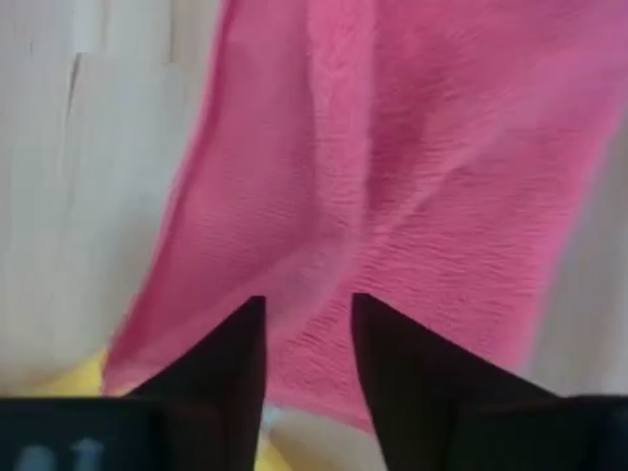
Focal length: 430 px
### Fingertips to the pink towel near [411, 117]: how far? Measure in inches. Digits only.
3.3

